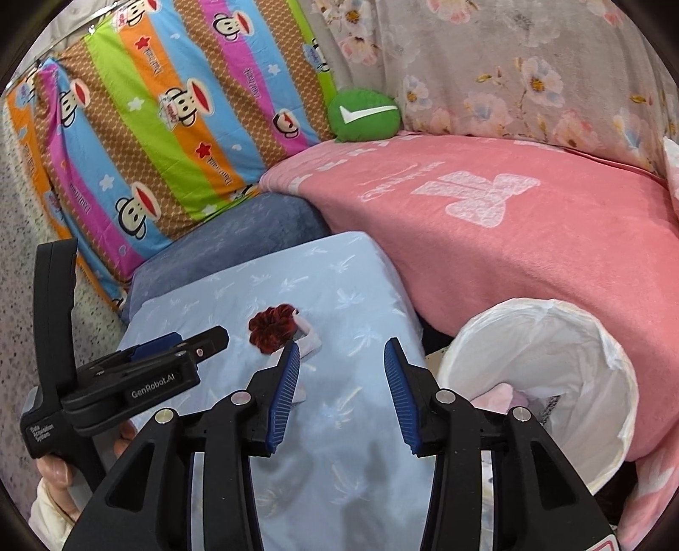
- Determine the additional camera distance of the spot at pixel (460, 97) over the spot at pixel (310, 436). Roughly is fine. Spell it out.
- Fifty-one centimetres
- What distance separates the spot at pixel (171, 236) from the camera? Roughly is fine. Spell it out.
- Ninety-two centimetres
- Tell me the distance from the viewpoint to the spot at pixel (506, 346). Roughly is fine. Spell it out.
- Thirty centimetres
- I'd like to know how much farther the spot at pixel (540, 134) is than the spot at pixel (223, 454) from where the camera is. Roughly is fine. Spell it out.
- Fifty-five centimetres
